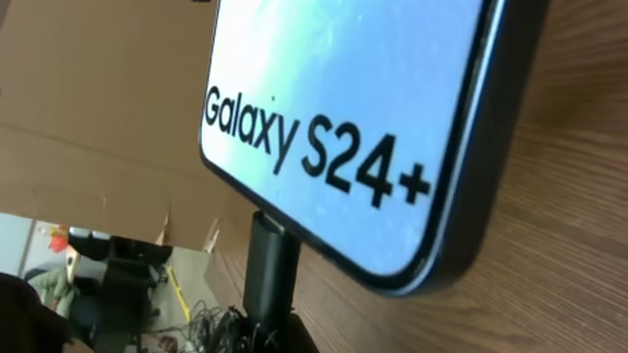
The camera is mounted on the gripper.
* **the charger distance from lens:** 82mm
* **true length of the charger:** 20mm
